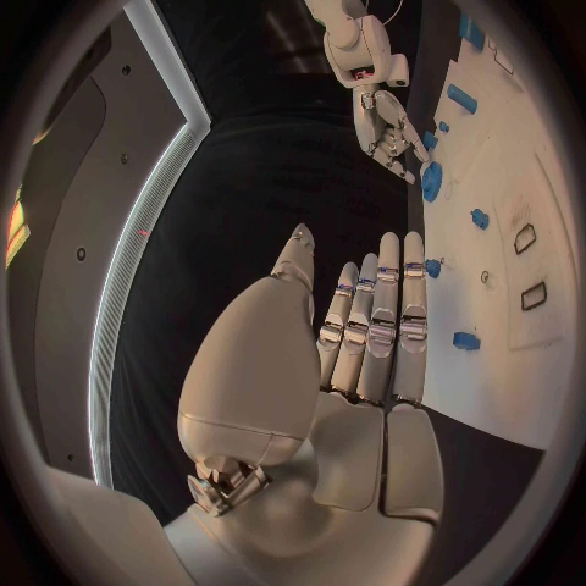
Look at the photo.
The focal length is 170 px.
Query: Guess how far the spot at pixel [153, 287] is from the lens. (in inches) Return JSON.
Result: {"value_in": 28.2}
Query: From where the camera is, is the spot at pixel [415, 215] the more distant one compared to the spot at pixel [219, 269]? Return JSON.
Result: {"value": false}
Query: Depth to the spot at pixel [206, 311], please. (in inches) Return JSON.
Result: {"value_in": 24.9}
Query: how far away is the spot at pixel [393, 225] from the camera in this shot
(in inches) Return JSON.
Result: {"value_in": 22.4}
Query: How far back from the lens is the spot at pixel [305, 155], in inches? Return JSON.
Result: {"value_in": 28.7}
